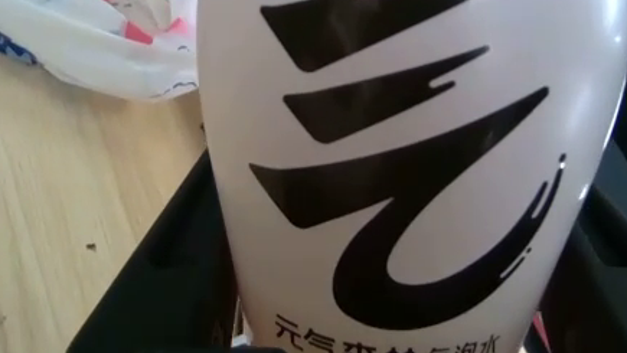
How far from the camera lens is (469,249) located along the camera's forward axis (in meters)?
0.07

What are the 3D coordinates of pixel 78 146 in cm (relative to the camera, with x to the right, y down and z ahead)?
(-13.3, -1.8, 27.6)

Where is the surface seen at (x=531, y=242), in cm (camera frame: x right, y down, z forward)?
(3.4, 1.0, 7.2)

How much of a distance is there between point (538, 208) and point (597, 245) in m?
0.03

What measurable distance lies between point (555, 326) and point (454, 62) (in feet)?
0.19

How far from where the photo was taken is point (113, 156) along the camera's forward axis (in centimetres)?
30.4

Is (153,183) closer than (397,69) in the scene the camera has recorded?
No

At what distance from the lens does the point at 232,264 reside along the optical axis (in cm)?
9.2

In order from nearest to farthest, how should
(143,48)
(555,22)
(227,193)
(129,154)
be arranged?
(555,22)
(227,193)
(143,48)
(129,154)

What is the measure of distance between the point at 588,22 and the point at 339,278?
0.166 feet

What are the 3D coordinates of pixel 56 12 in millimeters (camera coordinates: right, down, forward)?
(-121, -78, 227)

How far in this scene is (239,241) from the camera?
3.22 inches

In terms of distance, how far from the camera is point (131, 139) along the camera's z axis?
33.8 cm

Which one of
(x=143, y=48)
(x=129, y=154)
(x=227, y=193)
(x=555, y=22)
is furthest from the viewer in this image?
(x=129, y=154)

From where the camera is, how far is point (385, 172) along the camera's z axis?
0.07m

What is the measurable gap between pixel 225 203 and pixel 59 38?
0.674 feet

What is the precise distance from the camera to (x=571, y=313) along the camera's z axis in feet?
0.27

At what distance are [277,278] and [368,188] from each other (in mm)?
25

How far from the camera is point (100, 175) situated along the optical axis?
0.28 m

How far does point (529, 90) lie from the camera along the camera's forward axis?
60mm

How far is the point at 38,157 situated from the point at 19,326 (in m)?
0.09

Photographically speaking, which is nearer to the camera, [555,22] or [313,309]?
[555,22]
